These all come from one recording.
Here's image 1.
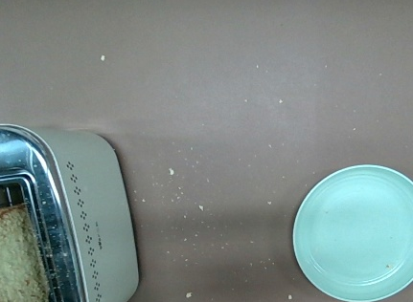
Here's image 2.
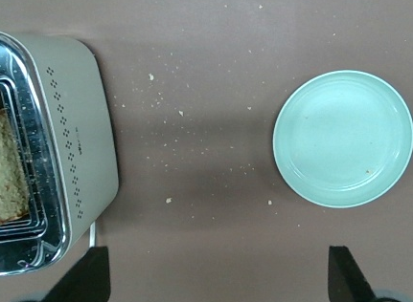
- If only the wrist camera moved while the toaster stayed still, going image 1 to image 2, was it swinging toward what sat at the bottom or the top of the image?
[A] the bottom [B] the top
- A
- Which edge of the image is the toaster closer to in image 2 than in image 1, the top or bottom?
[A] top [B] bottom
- A
